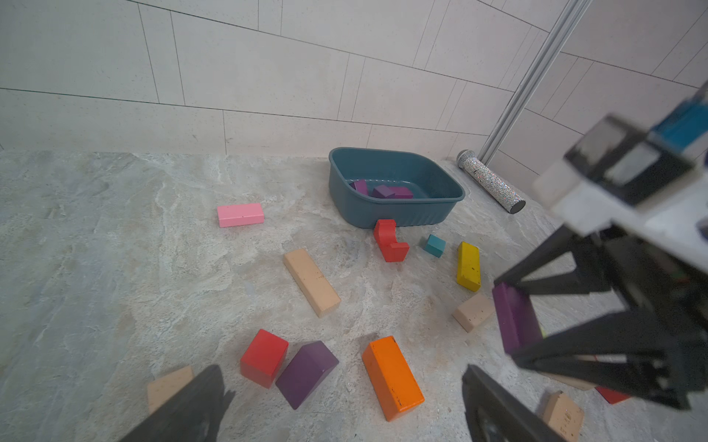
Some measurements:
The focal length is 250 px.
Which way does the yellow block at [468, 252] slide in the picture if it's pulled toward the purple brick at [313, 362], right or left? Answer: Left.
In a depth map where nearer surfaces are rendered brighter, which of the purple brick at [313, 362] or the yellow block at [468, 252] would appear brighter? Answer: The purple brick.
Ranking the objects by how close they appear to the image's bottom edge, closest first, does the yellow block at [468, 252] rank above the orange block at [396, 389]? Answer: No.
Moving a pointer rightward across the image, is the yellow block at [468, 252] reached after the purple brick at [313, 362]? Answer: Yes.
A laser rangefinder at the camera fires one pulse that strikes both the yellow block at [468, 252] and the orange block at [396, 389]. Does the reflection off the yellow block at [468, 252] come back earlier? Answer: No.
